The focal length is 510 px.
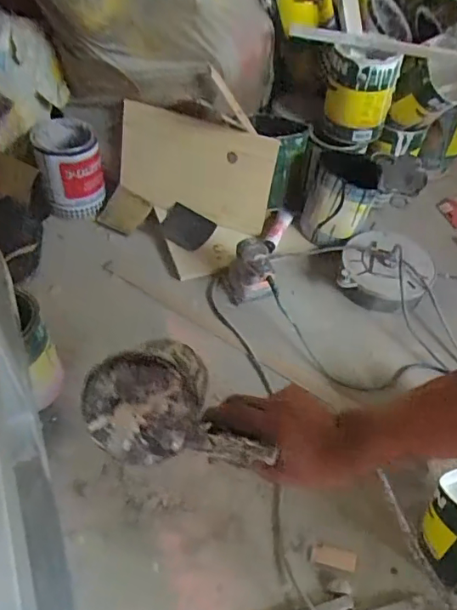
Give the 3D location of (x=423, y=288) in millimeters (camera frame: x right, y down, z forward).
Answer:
(463, -38, 1191)

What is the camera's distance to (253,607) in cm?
77.2

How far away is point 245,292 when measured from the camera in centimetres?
118.7

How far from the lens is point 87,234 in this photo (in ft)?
4.355

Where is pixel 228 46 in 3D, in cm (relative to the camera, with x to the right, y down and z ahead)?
(0.0, -61.1, 123.8)

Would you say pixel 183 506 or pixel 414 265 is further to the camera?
pixel 414 265

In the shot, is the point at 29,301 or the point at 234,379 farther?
the point at 234,379

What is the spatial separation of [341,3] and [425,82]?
269 millimetres

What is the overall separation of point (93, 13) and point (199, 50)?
23.5 centimetres

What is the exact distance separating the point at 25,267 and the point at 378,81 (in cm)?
94.0

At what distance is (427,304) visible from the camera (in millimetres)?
1172

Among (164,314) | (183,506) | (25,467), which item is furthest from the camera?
(164,314)

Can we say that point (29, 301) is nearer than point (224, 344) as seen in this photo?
Yes

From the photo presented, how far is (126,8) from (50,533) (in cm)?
104.0

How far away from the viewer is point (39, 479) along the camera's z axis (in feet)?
2.202

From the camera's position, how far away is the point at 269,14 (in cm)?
124.3

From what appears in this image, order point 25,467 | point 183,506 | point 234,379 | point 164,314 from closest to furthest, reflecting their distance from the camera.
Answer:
1. point 25,467
2. point 183,506
3. point 234,379
4. point 164,314

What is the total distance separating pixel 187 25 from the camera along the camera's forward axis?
3.736 feet

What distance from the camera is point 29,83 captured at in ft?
4.201

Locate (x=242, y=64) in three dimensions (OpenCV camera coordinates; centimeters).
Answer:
(3.6, -60.2, 130.5)

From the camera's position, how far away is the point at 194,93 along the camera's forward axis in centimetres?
124.2

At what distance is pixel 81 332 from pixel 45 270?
21.8cm

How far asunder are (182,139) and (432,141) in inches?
27.98
